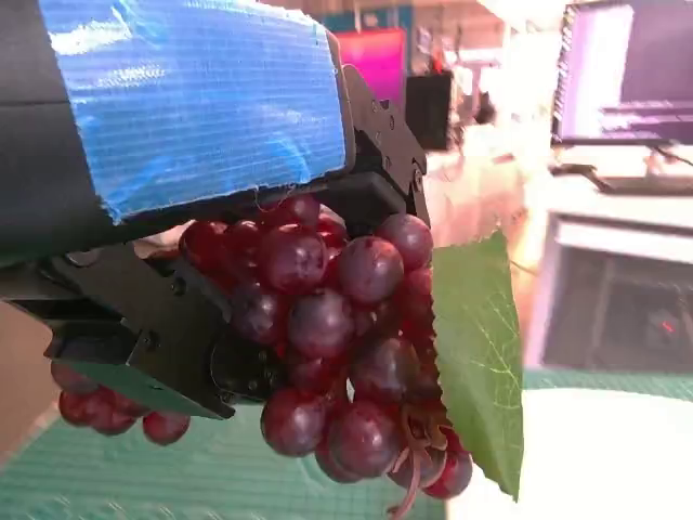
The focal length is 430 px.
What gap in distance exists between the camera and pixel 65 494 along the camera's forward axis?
0.892 ft

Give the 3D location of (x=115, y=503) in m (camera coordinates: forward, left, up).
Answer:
(0.266, 0.145, -0.152)

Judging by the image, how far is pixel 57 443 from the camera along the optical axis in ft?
1.029

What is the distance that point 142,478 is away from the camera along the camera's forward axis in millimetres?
284

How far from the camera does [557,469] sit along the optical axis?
28.4 centimetres

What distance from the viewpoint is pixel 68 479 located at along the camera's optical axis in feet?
0.928

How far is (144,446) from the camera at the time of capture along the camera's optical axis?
31.1cm

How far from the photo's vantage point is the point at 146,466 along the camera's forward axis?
29.4cm

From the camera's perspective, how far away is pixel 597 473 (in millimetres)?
282

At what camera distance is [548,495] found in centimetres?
26.6
